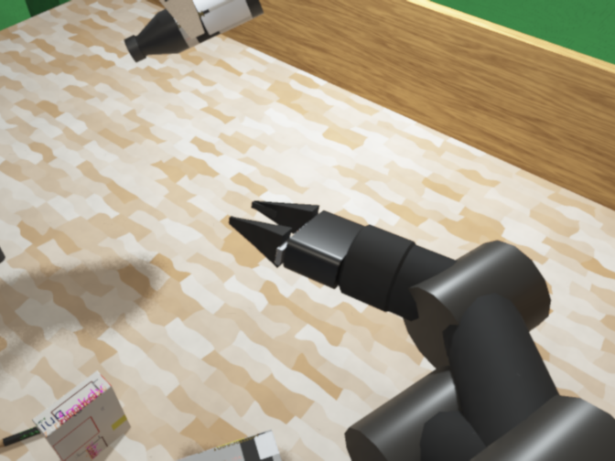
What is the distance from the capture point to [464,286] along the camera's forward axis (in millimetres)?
517

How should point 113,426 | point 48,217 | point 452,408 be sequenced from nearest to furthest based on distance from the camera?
point 452,408 < point 113,426 < point 48,217

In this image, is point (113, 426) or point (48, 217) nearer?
point (113, 426)

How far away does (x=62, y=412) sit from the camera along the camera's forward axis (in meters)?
0.605

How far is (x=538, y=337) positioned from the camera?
2.541 ft

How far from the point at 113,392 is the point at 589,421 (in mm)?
462

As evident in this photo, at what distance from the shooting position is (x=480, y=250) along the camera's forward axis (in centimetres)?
55.7

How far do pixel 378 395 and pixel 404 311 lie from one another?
0.674ft

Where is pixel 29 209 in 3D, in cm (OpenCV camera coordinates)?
(-42.7, -3.3, 93.9)

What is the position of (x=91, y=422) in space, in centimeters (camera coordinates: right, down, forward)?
(-22.4, 19.8, 63.0)

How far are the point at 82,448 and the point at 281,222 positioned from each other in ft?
1.042

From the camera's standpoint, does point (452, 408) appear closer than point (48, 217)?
Yes

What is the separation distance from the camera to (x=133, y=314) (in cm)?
80.2

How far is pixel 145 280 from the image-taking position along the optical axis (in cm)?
84.1

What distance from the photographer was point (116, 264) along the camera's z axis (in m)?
0.861

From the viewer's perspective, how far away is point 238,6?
2.313ft

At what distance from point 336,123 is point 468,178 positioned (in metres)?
0.257
